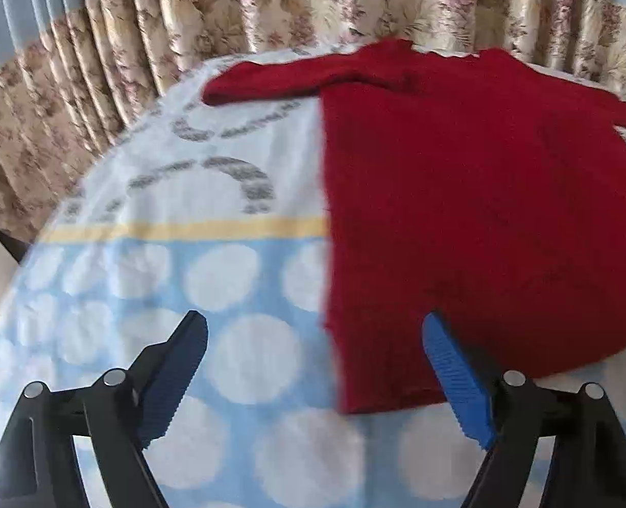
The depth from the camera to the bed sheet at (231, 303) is 17.2 cm.
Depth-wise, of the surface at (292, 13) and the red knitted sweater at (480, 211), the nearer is the red knitted sweater at (480, 211).
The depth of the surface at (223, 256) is 19.5 cm.
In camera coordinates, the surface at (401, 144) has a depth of 23.4 cm.
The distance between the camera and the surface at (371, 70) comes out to 32.4 cm.
